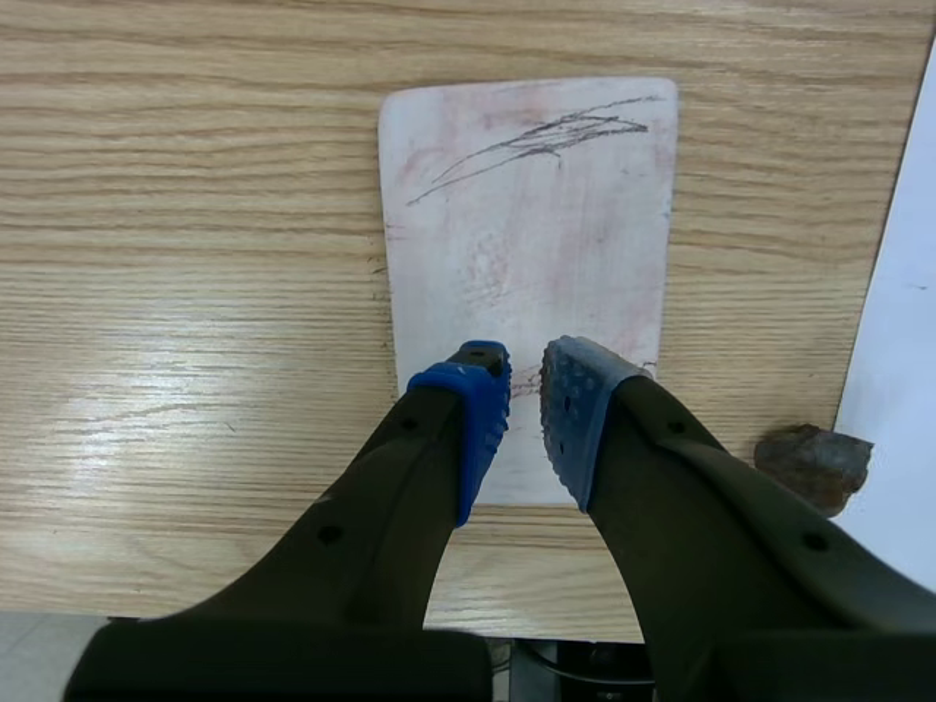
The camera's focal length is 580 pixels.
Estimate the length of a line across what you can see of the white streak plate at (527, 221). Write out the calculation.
True span ≈ 9.4 cm
Edges: (527, 82), (527, 503)
Span in pixels = 503 − 82 = 421 px
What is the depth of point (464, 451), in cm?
12.1
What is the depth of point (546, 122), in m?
0.11
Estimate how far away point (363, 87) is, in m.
0.12
